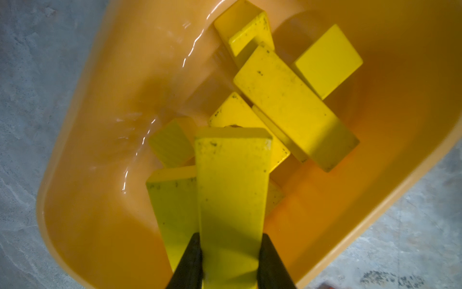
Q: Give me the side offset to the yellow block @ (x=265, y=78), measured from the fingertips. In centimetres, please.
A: Right 2.5 cm
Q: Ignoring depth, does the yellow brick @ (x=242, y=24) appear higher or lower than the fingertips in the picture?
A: Higher
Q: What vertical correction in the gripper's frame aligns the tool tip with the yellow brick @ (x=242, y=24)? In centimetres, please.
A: Up 10.7 cm
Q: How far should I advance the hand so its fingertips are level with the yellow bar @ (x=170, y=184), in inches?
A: 0.4 in
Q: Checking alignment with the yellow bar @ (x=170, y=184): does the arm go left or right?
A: Left
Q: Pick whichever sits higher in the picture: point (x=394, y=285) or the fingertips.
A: The fingertips
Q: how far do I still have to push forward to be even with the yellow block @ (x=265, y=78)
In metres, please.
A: 0.053 m
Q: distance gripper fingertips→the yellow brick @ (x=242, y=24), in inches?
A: 5.1 in
